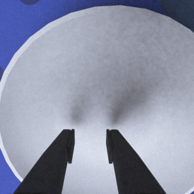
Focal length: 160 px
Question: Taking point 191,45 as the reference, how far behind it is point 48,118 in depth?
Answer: 1.6 inches

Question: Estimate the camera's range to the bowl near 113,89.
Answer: 5.2 inches

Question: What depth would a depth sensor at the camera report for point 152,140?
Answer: 5.7 inches

